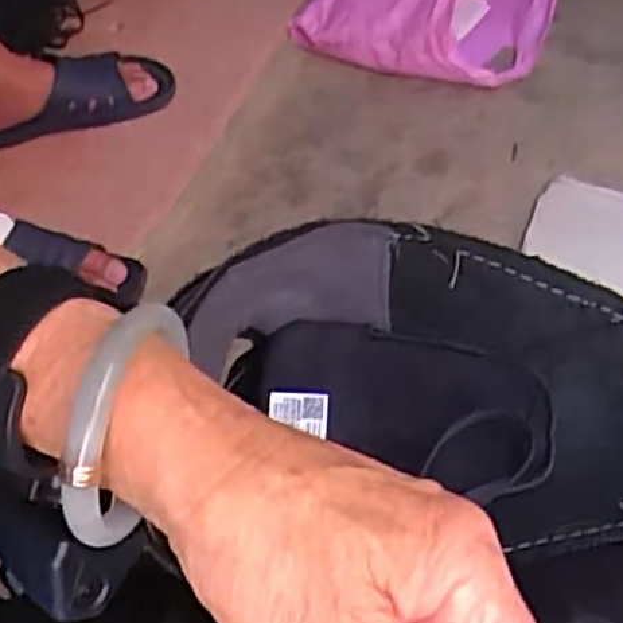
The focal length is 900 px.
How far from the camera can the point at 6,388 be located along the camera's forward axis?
0.793ft

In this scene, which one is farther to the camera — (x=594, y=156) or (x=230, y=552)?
(x=594, y=156)

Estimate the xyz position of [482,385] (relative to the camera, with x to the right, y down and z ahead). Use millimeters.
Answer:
(77, 33, 403)

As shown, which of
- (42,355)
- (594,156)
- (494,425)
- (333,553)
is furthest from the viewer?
(594,156)

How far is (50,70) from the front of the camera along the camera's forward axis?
3.323ft

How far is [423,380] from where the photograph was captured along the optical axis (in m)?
0.407

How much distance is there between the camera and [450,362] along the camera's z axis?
0.402 meters

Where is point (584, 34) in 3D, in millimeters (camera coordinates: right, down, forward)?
(359, -364, 1164)

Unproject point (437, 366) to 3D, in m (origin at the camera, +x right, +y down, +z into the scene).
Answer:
(0.057, 0.025, 0.403)

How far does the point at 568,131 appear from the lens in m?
1.035

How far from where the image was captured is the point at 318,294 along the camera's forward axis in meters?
0.404

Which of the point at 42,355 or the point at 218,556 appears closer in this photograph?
the point at 218,556

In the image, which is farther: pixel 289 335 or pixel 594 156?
pixel 594 156

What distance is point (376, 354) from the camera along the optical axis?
405 millimetres

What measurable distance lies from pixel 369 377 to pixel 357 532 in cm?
20.0

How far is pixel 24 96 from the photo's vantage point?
3.359ft

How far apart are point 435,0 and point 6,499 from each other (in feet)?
2.815

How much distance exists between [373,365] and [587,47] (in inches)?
34.74

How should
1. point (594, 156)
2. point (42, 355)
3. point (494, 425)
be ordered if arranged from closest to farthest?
point (42, 355), point (494, 425), point (594, 156)

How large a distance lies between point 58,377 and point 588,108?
933mm

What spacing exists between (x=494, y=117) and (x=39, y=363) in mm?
889

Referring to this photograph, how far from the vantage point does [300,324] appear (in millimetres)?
409

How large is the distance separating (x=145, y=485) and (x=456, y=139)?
0.878m
